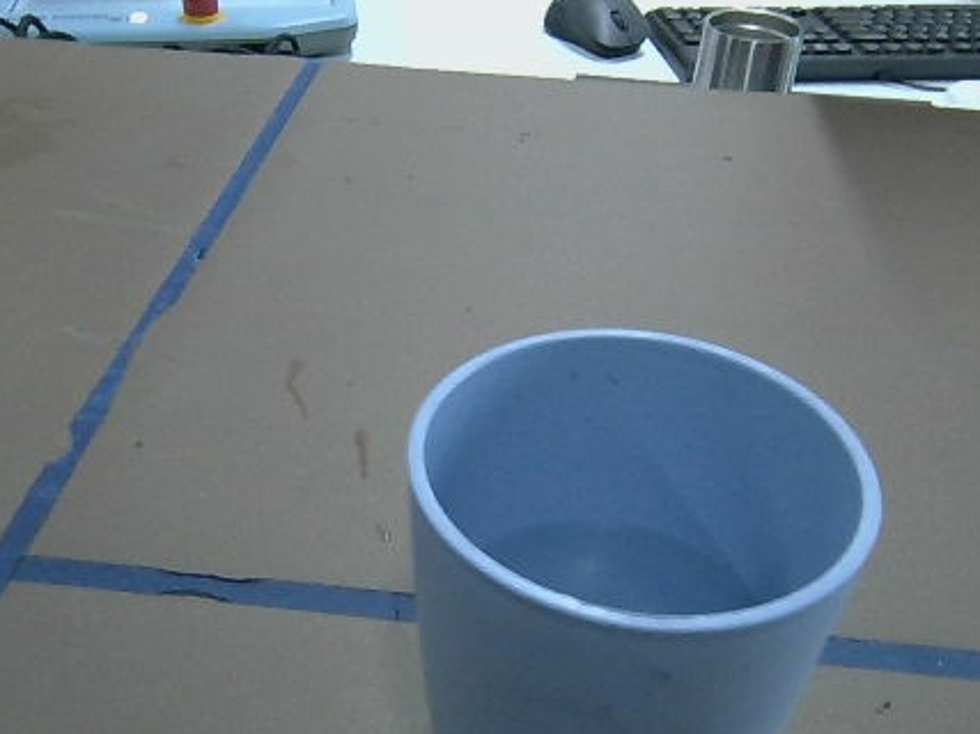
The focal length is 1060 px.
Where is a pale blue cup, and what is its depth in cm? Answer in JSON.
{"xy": [648, 517], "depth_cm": 22.6}
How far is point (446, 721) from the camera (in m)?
0.198
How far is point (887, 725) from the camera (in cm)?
26.9
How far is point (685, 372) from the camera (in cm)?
20.5
